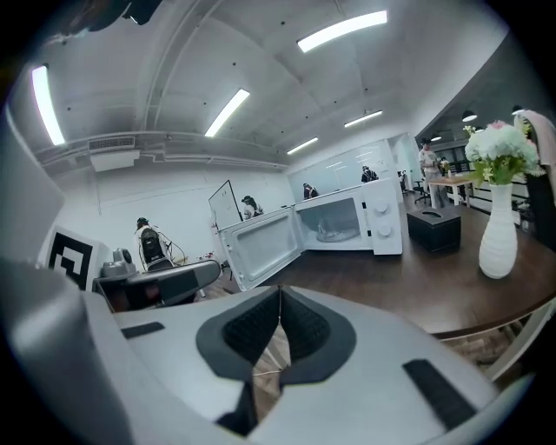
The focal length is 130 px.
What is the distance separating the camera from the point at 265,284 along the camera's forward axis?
472 millimetres

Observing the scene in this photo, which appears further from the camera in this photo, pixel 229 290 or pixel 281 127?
pixel 281 127

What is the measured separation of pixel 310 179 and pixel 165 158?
503.6 cm

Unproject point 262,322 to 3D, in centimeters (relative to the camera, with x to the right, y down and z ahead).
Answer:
(-1.3, 7.4, 8.2)

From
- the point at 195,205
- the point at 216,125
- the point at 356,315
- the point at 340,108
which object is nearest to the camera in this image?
the point at 356,315

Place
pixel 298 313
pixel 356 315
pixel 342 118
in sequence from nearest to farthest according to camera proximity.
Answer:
pixel 356 315
pixel 298 313
pixel 342 118

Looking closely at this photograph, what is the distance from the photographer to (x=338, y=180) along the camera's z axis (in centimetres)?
473.5

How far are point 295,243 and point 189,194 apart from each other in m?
3.434

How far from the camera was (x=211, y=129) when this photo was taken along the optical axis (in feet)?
6.685

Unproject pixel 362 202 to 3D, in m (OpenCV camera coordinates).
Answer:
(0.284, -0.070, 0.407)

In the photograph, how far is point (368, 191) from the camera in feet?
1.177

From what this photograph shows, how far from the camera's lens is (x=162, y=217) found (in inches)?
93.82

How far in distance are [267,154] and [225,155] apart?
1.913m

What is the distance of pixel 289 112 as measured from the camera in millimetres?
3408

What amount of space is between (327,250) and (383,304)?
14.89 inches

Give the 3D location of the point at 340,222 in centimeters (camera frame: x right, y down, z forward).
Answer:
(25.7, 0.3, 53.4)

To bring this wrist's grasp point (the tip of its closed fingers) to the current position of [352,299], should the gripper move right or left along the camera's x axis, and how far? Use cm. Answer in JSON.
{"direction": "right", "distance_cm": 18.5}

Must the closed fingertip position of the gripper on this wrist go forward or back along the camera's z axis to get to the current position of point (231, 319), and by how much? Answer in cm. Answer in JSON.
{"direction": "back", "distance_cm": 4.8}

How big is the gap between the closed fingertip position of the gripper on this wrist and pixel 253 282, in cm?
40.4

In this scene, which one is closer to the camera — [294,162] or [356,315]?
[356,315]

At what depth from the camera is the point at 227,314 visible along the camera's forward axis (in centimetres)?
6.3

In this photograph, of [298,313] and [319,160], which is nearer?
[298,313]

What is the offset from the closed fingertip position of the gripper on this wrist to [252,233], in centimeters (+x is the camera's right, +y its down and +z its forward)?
(-10.0, -1.1, 38.6)

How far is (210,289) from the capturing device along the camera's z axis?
215.1cm

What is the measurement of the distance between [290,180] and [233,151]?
3.060m

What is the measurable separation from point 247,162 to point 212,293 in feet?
12.658

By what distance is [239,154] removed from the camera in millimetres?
3831
